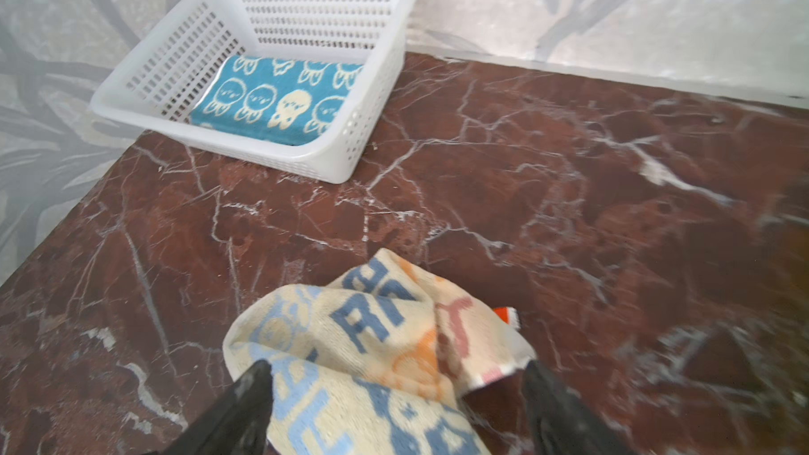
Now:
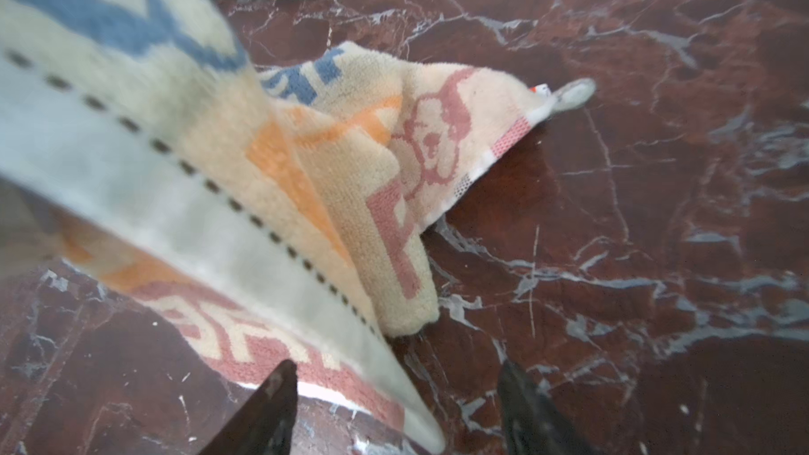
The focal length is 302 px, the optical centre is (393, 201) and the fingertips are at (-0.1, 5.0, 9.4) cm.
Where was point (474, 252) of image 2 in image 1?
[480, 424]
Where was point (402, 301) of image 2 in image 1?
out of view
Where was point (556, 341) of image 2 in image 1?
out of view
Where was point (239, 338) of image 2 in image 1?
out of view
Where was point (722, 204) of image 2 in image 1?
[620, 403]
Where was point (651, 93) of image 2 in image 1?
[581, 317]
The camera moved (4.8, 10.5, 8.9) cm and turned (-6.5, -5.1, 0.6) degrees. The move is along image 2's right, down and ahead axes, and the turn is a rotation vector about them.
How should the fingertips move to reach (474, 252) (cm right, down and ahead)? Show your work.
Match in image 1: (480, 424)
Lens distortion: small, but non-square pixels can throw off triangulation
Depth by eye ≈ 14.1 cm
Right of the camera ≈ 3.8 cm
Down from the camera ≈ 2.2 cm
From the fingertips = (right, down, depth) - fingertips = (3.8, 2.2, 14.1) - (-0.1, 5.0, 9.4) = (3.9, -2.8, 4.7) cm
Between the fingers? no
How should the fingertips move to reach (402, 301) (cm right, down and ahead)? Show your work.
Match in image 1: out of view, so can't triangulate
Depth by eye ≈ 12.0 cm
Right of the camera ≈ 0.3 cm
Down from the camera ≈ 3.7 cm
From the fingertips = (right, down, depth) - fingertips = (0.3, 3.7, 12.0) - (-0.1, 5.0, 9.4) = (0.4, -1.3, 2.6) cm
Between the fingers? no
